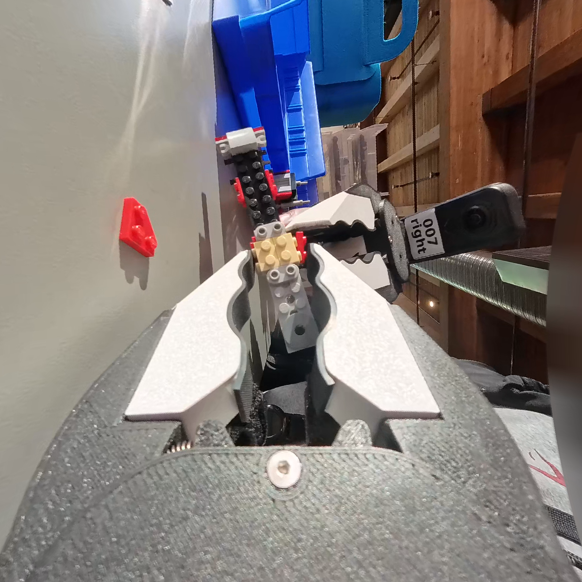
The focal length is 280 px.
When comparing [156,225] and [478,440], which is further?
[156,225]

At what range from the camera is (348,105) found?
62.5 centimetres

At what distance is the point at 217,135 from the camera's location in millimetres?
220

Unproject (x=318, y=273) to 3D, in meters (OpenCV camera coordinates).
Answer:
(0.011, -0.008, 0.117)

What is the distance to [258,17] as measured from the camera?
0.704 feet

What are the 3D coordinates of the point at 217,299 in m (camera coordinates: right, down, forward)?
(-0.026, 0.003, 0.097)

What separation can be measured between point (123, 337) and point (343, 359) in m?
0.070

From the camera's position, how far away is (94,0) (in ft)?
0.285

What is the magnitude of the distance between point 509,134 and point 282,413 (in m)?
4.588

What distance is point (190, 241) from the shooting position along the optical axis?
0.491 feet

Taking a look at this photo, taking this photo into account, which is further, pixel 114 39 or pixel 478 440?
pixel 114 39

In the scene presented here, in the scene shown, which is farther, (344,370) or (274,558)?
(344,370)

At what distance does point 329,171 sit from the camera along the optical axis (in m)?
1.787

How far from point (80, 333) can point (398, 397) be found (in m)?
0.083

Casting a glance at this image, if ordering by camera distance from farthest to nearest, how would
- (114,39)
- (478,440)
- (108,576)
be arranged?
(114,39) > (478,440) > (108,576)

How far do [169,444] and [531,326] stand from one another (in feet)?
12.787

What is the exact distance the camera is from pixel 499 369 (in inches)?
157.96

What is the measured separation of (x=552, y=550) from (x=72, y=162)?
5.12 inches

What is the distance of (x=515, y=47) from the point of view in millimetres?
3129

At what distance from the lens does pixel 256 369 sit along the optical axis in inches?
11.25

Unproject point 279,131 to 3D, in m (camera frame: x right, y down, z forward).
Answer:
(-0.014, -0.187, 0.319)

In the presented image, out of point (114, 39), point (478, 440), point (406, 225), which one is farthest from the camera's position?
point (406, 225)

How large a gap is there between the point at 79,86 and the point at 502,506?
0.142 meters
